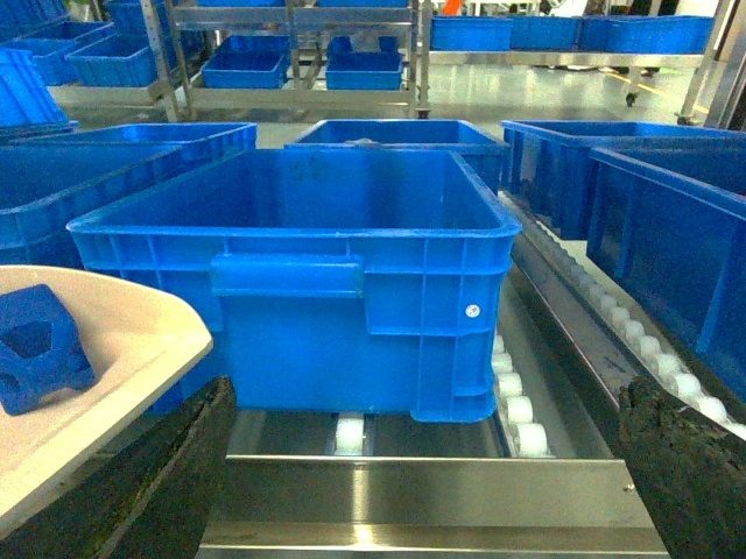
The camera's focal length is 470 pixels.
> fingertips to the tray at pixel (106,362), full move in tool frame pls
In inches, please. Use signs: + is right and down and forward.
[-8.0, 5.3, 6.8]
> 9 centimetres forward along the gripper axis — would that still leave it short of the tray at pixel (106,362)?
yes
